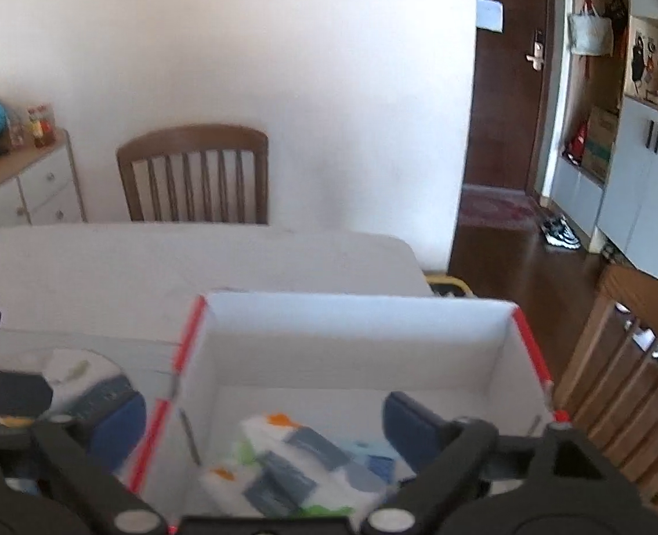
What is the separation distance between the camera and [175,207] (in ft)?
4.23

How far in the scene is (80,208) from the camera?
4.423 ft

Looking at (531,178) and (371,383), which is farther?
(531,178)

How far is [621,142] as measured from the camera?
1.90 meters

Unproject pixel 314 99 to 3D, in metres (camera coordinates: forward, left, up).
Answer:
(1.207, 0.031, 0.496)

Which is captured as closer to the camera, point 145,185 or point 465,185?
point 145,185

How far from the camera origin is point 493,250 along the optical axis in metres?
2.29

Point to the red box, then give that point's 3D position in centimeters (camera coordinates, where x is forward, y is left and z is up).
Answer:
(358, 329), at (37.3, -2.6, -5.3)

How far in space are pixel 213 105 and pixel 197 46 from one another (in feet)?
0.63

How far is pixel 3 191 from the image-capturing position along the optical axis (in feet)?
2.97

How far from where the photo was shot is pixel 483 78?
8.598 feet

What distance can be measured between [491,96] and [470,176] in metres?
0.61

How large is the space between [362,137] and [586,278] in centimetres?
164.0

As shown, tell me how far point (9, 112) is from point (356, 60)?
1.20 metres

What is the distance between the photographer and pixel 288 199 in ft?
4.49

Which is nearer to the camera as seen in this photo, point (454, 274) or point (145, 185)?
point (145, 185)

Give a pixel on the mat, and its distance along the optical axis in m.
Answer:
(85, 381), 0.393 m

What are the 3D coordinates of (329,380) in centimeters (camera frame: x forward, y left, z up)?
(40.3, -0.2, -10.7)

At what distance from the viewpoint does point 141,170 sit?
1.21 m
